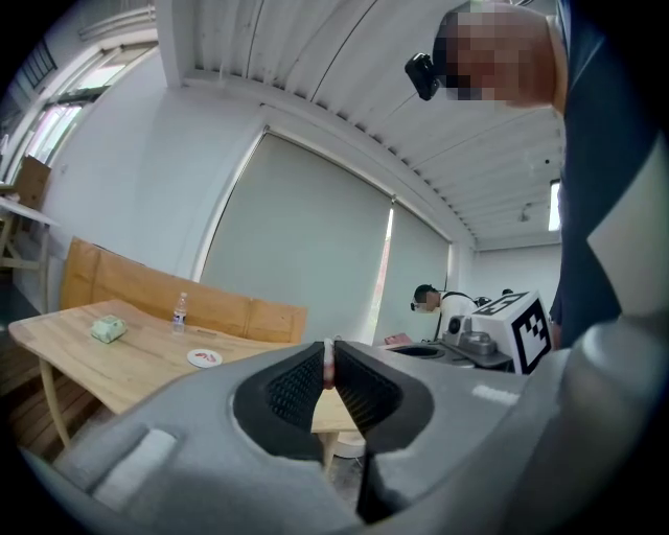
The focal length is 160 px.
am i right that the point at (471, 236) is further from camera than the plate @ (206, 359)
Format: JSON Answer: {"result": true}
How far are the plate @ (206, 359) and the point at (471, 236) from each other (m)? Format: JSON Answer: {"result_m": 4.24}
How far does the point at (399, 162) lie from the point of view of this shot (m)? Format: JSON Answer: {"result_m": 1.70}
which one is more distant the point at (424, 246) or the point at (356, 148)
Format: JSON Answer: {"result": "point at (424, 246)"}
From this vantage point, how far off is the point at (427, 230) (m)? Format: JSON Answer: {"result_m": 2.28}
